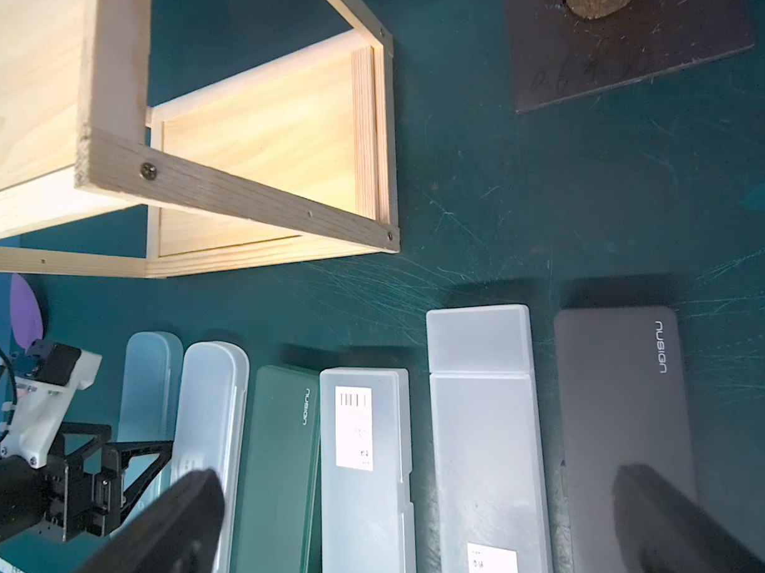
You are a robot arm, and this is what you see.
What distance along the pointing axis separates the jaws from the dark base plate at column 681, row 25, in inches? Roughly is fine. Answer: Looks like 10 inches.
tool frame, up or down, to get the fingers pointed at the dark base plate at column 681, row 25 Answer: Move up.
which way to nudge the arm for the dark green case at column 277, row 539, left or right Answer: Left for the dark green case at column 277, row 539.
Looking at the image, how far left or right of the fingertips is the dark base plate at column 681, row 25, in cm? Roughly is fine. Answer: 17 centimetres to the right, roughly.
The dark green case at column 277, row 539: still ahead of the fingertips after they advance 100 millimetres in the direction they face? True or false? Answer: true
